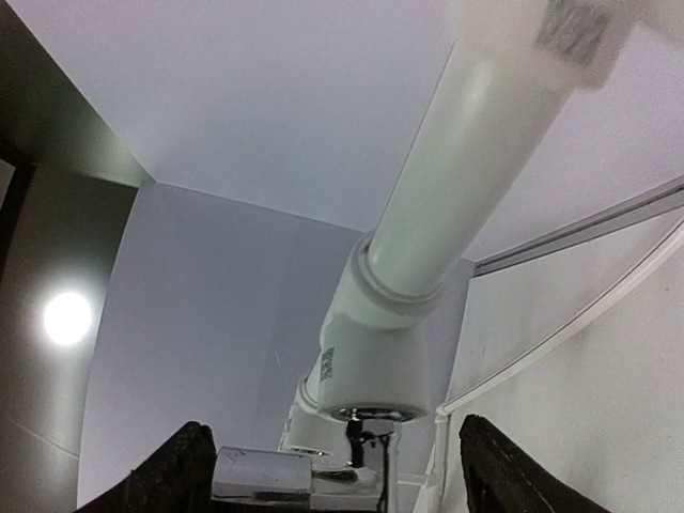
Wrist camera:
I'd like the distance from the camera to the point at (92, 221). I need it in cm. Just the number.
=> 121.5
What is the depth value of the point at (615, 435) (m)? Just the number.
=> 0.330
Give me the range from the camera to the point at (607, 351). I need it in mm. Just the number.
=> 397
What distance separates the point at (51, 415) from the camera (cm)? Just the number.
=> 105.4
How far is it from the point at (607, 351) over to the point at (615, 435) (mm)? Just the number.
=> 118
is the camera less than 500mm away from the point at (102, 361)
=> no
